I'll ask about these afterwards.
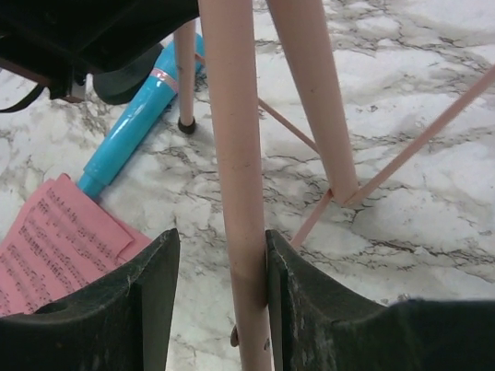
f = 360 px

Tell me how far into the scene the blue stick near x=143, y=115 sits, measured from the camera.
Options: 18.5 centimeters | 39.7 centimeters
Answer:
39.7 centimeters
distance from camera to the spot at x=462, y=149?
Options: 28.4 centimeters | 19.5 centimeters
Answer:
28.4 centimeters
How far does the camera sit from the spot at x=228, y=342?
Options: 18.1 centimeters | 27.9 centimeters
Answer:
27.9 centimeters
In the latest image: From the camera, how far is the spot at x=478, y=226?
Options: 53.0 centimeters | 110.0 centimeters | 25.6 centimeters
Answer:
25.6 centimeters
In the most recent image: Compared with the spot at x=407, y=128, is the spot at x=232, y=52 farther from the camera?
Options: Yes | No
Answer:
No
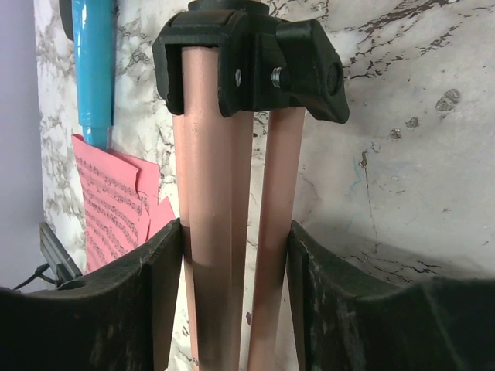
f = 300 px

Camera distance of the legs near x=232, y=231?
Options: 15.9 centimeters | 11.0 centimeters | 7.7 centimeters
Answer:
11.0 centimeters
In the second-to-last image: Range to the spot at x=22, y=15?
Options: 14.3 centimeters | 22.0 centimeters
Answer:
14.3 centimeters
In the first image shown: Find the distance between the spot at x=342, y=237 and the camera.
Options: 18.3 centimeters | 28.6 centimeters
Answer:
28.6 centimeters
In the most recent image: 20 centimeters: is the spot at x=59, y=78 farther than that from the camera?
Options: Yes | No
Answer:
Yes
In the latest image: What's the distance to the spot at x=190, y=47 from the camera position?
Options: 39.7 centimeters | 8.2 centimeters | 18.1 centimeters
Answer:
8.2 centimeters
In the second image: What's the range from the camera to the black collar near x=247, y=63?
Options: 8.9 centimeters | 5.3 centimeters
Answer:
8.9 centimeters
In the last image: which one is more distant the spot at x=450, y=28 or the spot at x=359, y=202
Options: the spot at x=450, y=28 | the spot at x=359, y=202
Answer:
the spot at x=359, y=202
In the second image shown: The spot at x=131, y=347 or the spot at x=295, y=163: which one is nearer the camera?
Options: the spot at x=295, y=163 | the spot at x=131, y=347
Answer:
the spot at x=131, y=347
